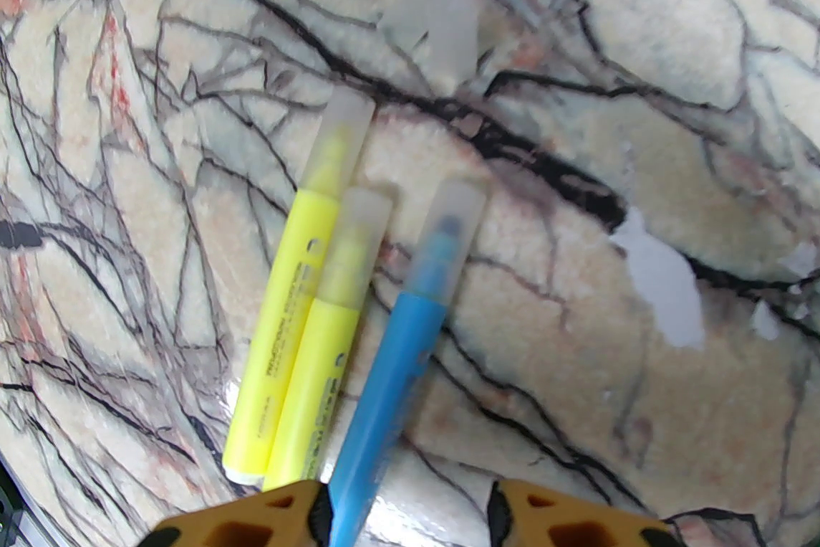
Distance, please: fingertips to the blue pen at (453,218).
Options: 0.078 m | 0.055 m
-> 0.078 m
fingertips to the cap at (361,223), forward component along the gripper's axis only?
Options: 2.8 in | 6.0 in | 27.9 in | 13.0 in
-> 2.8 in
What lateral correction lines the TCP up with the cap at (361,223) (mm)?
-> 18 mm left
